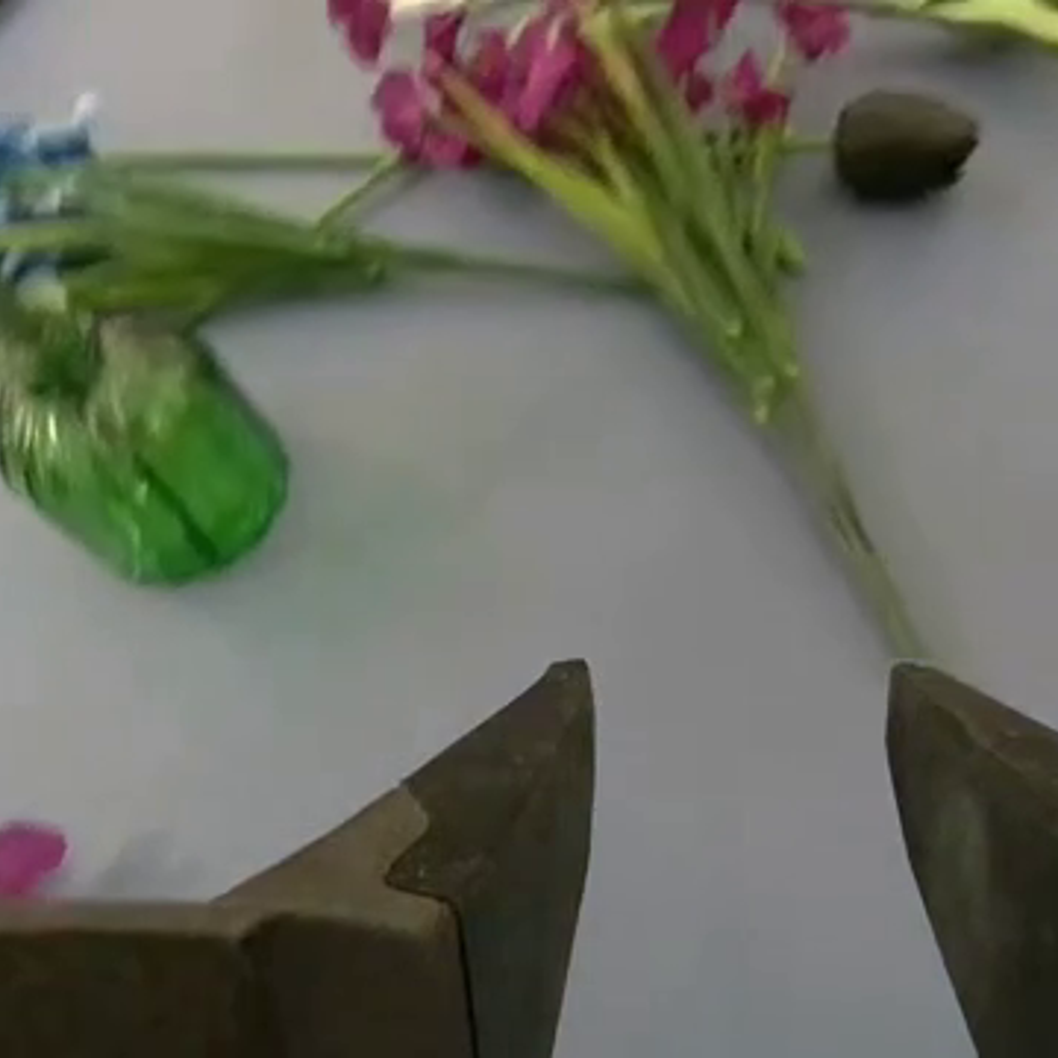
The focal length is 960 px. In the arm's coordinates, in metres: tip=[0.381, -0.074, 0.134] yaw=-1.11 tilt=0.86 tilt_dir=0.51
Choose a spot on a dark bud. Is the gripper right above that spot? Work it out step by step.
Dark bud: at (900, 133)
Where the gripper would land: (731, 895)
Gap right in the image ~ 0.062 m
Gap up in the image ~ 0.226 m
Image right, in the arm's axes = (cos(yaw), sin(yaw)) = (cos(-1.11), sin(-1.11)) = (0.445, -0.896)
Image up, in the arm's axes = (-sin(yaw), cos(yaw)) = (0.896, 0.445)
Move = gap right * image right + gap up * image up = 0.062 * (0.445, -0.896) + 0.226 * (0.896, 0.445) = (0.230, 0.045) m
Goal = tip + move = (0.381, -0.074) + (0.230, 0.045) = (0.611, -0.029) m
Length of the move = sqrt(0.230**2 + 0.045**2) = 0.234 m
Lined up (within 0.02 m)? 0.234 >= 0.02, so no
